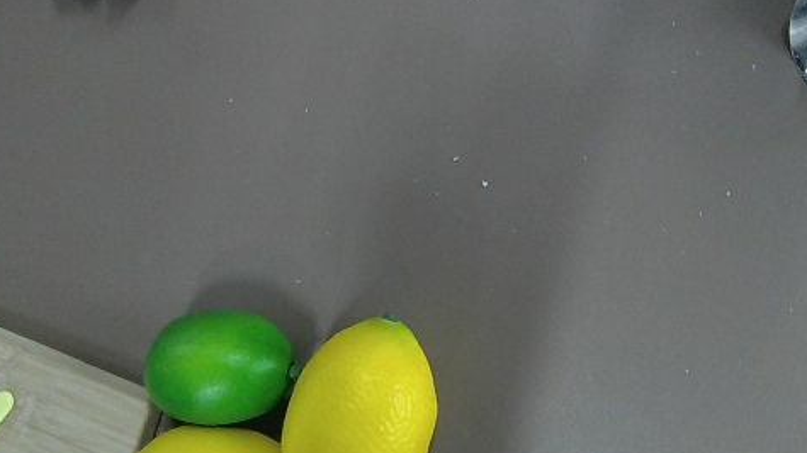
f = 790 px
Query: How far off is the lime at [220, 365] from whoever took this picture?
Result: 357 mm
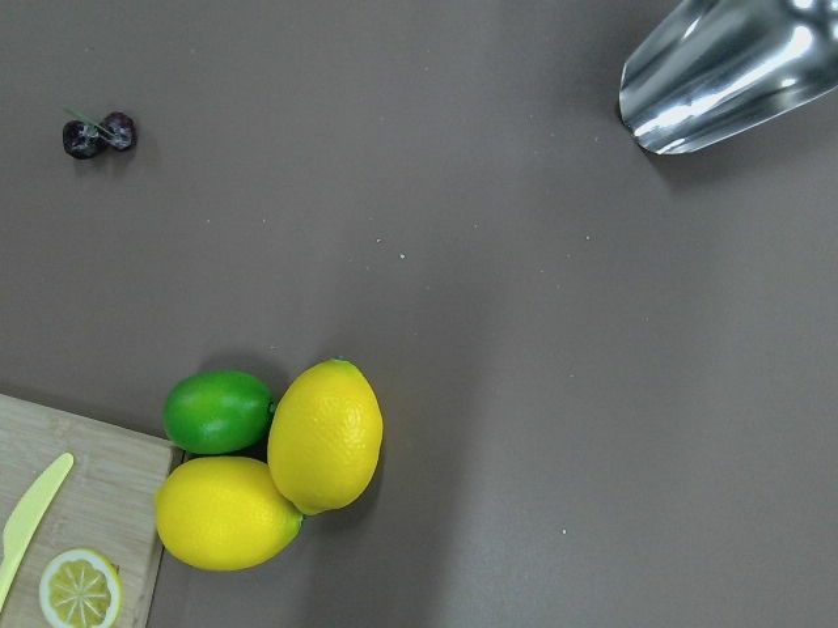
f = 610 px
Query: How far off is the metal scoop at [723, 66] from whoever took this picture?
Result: 353 mm
